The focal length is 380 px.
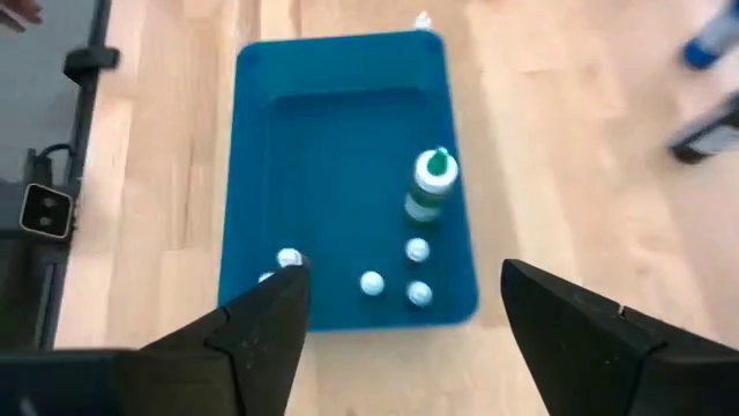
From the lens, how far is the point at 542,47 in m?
0.40

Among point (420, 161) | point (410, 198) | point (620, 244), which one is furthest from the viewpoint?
point (620, 244)

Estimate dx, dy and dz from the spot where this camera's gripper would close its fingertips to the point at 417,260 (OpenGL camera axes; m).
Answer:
(0.029, -0.024, -0.207)

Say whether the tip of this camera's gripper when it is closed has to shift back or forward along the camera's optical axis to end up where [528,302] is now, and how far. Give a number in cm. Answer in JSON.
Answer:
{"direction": "back", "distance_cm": 1.9}

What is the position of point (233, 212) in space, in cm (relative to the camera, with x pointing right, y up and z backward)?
(-10.7, -0.2, -29.2)

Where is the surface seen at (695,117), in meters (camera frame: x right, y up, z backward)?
(0.316, 0.090, -0.360)

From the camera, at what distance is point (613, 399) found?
0.209 ft

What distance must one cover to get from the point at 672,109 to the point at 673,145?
4.3 centimetres

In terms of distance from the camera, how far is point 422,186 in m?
0.26

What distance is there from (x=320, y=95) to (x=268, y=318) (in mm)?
351

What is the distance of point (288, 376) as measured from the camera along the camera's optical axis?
84 millimetres

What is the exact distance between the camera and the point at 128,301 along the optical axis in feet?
1.09

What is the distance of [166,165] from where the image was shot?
374 mm

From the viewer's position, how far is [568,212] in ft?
1.11

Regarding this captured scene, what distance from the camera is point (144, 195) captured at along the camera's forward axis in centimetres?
36.5

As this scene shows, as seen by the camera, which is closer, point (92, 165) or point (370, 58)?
point (370, 58)

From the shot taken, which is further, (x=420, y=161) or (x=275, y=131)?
(x=275, y=131)

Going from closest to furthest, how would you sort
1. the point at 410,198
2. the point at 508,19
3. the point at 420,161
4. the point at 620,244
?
the point at 420,161 → the point at 410,198 → the point at 620,244 → the point at 508,19

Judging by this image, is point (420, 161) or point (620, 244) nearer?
point (420, 161)

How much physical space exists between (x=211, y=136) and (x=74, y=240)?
162 millimetres

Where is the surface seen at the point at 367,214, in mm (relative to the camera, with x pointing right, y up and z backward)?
(-3, -4, -348)

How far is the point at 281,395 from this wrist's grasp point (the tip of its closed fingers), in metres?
0.05

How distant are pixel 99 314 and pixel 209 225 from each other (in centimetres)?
12.1

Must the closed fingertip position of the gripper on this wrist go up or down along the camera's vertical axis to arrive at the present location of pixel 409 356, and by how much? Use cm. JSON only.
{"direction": "down", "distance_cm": 10.2}

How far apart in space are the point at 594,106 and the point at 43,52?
0.61m

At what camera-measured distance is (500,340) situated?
0.31 metres

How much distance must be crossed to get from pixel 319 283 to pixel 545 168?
9.31 inches
